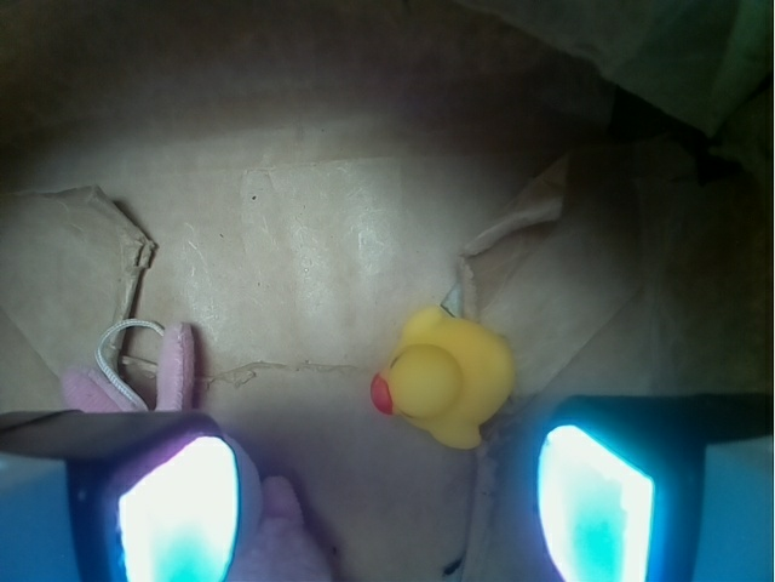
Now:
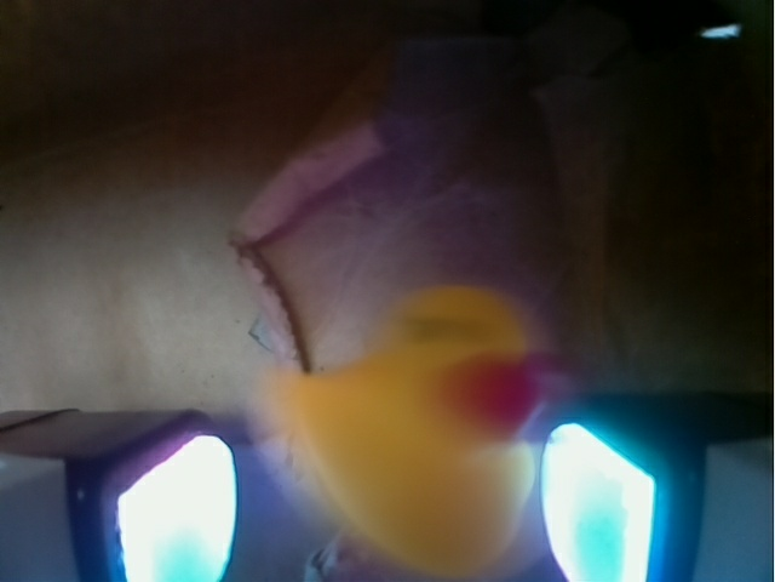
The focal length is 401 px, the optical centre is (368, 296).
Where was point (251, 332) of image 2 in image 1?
[443, 304]
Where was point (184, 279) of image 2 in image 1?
[404, 267]
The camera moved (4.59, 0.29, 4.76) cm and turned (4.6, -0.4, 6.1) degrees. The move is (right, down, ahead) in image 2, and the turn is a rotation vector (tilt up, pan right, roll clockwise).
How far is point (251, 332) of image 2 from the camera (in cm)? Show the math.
In image 1: (443, 304)
Lens distortion: small
Corrected for the turn = (443, 304) rotated by (-4.6, 0.4, -6.1) degrees = (448, 328)
Disparity in x = 448 - 251 = 197 px
Pixels from centre = 448 - 368 = 80 px
Depth = (focal length * move right - pixels from centre * move ahead) / disparity = (401 * 4.59 - 80 * 4.76) / 197 = (1840.59 - 380.8) / 197 = 1459.79 / 197 = 7.4 cm
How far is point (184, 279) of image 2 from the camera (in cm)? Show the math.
In image 1: (404, 267)
Lens distortion: small
Corrected for the turn = (404, 267) rotated by (-4.6, 0.4, -6.1) degrees = (405, 295)
Disparity in x = 405 - 184 = 221 px
Pixels from centre = 405 - 368 = 37 px
Depth = (focal length * move right - pixels from centre * move ahead) / disparity = (401 * 4.59 - 37 * 4.76) / 221 = (1840.59 - 176.12) / 221 = 1664.47 / 221 = 7.5 cm
